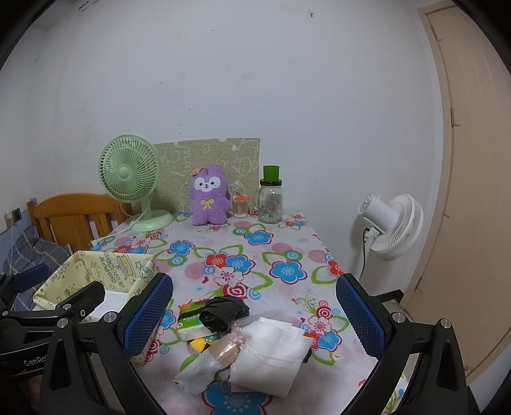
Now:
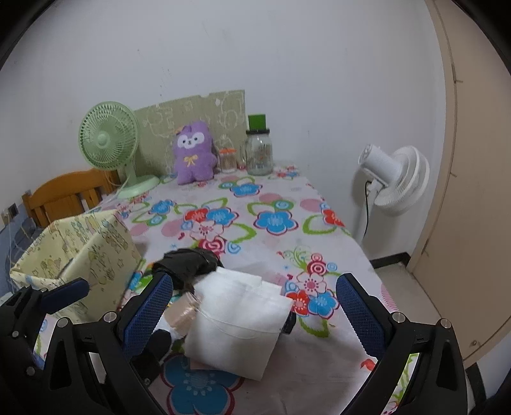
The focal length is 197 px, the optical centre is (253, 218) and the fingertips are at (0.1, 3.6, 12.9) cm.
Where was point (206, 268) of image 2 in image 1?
[240, 314]
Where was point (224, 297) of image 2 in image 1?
[267, 338]
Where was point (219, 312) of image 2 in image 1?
[263, 349]
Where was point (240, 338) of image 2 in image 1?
[276, 366]
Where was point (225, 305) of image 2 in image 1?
[268, 344]
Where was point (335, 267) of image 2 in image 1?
[338, 312]
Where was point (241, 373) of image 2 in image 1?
[273, 392]
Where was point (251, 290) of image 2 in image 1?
[286, 333]
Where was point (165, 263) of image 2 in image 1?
[213, 312]
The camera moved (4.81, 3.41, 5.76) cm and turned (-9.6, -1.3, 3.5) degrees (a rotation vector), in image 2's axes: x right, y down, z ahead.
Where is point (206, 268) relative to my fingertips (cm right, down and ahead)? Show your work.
Same point in image 1: (240, 314)
Lens distortion: small
Without the rotation = (240, 314) rotated by (9.6, 1.3, -3.5) degrees = (250, 276)
Shift in x = 250 - 206 = 44 px
Pixels from centre = 250 - 253 = -3 px
Depth = (focal length * move right - pixels from centre * move ahead) / shift = (197 * 4.81 - (-3) * 5.76) / 44 = (947.57 - (-17.28)) / 44 = 964.85 / 44 = 21.9 cm
Right of the camera: about -5.5 cm
Down from the camera: about 5.7 cm
From the fingertips = (right, down, depth) - fingertips = (-5.5, 5.7, 21.9) - (0.1, 3.6, 12.9) = (-5.6, 2.1, 9.0) cm
Between the fingers? no
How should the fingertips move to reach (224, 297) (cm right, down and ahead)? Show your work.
Same point in image 1: (267, 338)
Lens distortion: too large to triangulate
Estimated depth: about 14.3 cm
Right of the camera: about -2.2 cm
Down from the camera: about 6.1 cm
From the fingertips = (right, down, depth) - fingertips = (-2.2, 6.1, 14.3) - (0.1, 3.6, 12.9) = (-2.3, 2.5, 1.4) cm
Between the fingers? no
